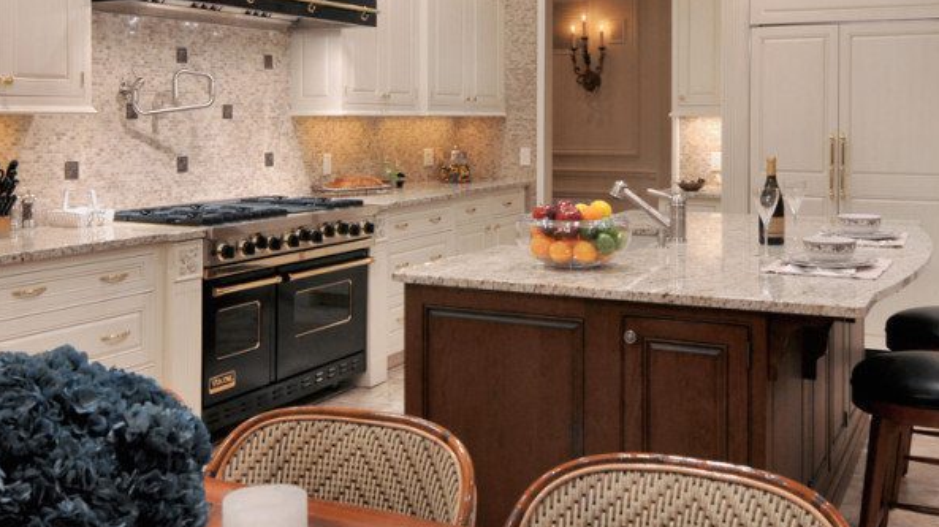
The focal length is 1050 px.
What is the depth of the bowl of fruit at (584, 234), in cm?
298.0
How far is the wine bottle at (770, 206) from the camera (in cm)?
355.5
